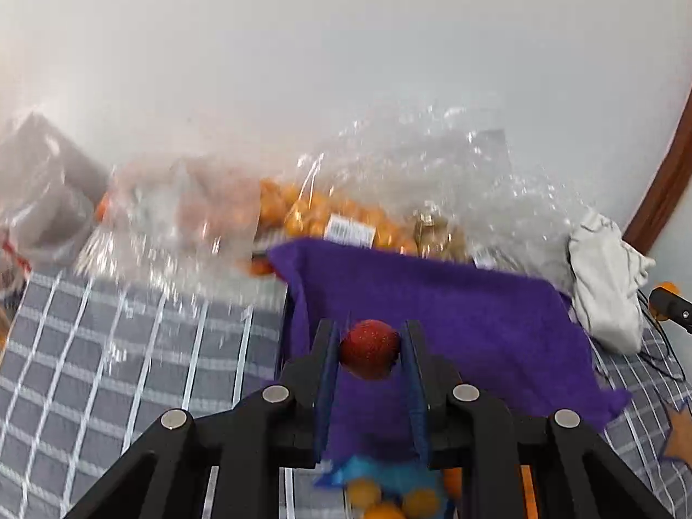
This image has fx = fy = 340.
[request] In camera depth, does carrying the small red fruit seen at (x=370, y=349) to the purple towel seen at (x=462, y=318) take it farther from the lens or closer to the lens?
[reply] farther
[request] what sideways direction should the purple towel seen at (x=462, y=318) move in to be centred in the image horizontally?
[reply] left
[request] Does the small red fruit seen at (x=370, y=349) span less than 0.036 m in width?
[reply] Yes
